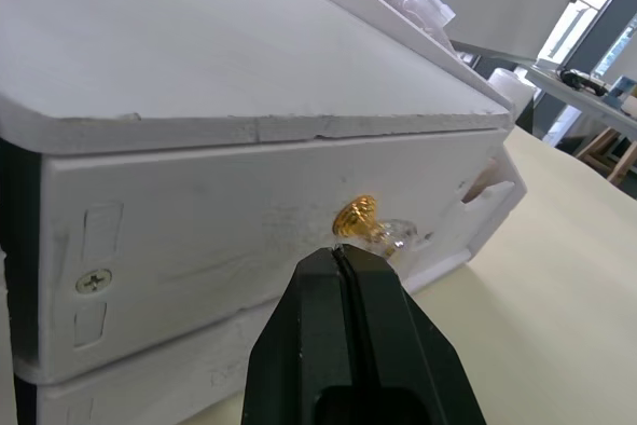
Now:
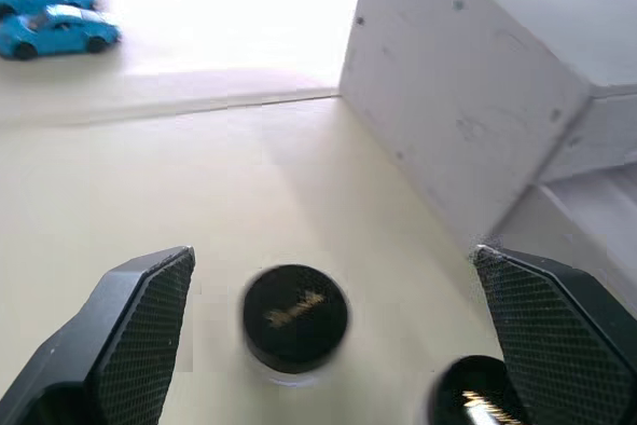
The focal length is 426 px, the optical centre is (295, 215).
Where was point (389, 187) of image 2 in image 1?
out of view
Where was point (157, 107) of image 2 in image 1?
out of view
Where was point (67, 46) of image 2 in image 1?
out of view
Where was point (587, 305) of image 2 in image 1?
on the gripper
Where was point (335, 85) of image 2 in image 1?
out of view
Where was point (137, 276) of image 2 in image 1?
on the gripper
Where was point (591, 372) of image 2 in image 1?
on the gripper
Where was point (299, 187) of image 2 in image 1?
out of view
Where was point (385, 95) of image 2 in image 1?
out of view
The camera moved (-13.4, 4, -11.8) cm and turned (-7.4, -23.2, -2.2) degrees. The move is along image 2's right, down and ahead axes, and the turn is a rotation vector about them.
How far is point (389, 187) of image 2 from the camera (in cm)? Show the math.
Same point in image 1: out of view, so can't triangulate
Estimated depth ≈ 29.4 cm
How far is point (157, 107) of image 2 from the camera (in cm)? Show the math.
Same point in image 1: out of view, so can't triangulate
Estimated depth ≈ 32.4 cm
